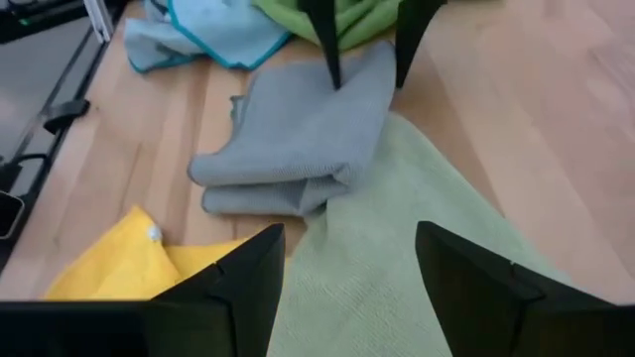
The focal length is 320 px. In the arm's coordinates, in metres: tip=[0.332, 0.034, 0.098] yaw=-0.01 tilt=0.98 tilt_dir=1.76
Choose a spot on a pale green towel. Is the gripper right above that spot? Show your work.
Pale green towel: pixel (355, 311)
Going straight down, the gripper lands at: (376, 289)
Gap right in the image ≈ -0.012 m
Gap up in the image ≈ -0.010 m
Image right, in the arm's axes = (cos(yaw), sin(yaw)) = (cos(-0.01), sin(-0.01)) = (1.000, -0.010)
Image up, in the arm's axes = (-sin(yaw), cos(yaw)) = (0.010, 1.000)
Move = gap right × image right + gap up × image up = -0.012 × (1.000, -0.010) + (-0.010) × (0.010, 1.000) = (-0.012, -0.010) m
Goal = tip + move = (0.332, 0.034) + (-0.012, -0.010) = (0.320, 0.024) m
Length of the move = √((-0.012)² + (-0.010)²) = 0.016 m
Lined up (within 0.02 m)? 0.016 < 0.02, so yes
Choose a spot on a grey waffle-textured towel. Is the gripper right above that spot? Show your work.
Grey waffle-textured towel: pixel (292, 162)
Going straight down, the gripper lands at: (376, 289)
Gap right in the image ≈ -0.047 m
Gap up in the image ≈ 0.085 m
Image right, in the arm's axes = (cos(yaw), sin(yaw)) = (cos(-0.01), sin(-0.01)) = (1.000, -0.010)
Image up, in the arm's axes = (-sin(yaw), cos(yaw)) = (0.010, 1.000)
Move = gap right × image right + gap up × image up = -0.047 × (1.000, -0.010) + 0.085 × (0.010, 1.000) = (-0.046, 0.085) m
Goal = tip + move = (0.332, 0.034) + (-0.046, 0.085) = (0.286, 0.119) m
Length of the move = √((-0.046)² + 0.085²) = 0.097 m
Lined up (within 0.02 m)? 0.097 ≥ 0.02, so no
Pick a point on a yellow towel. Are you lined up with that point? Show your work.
Yellow towel: pixel (129, 268)
Going straight down, the gripper lands at: (376, 289)
Gap right in the image ≈ -0.177 m
Gap up in the image ≈ 0.030 m
Image right, in the arm's axes = (cos(yaw), sin(yaw)) = (cos(-0.01), sin(-0.01)) = (1.000, -0.010)
Image up, in the arm's axes = (-sin(yaw), cos(yaw)) = (0.010, 1.000)
Move = gap right × image right + gap up × image up = -0.177 × (1.000, -0.010) + 0.030 × (0.010, 1.000) = (-0.177, 0.032) m
Goal = tip + move = (0.332, 0.034) + (-0.177, 0.032) = (0.155, 0.066) m
Length of the move = √((-0.177)² + 0.032²) = 0.180 m
Lined up (within 0.02 m)? 0.180 ≥ 0.02, so no
